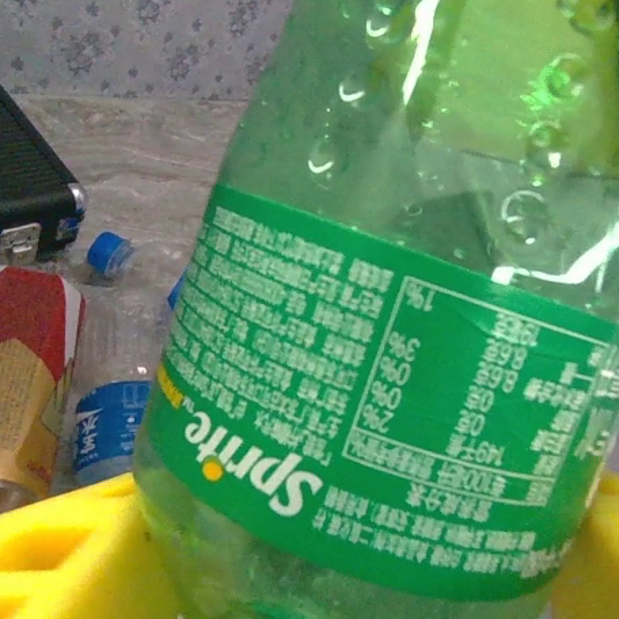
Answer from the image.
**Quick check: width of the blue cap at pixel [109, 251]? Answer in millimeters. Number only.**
26

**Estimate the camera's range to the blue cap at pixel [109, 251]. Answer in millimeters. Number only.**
400

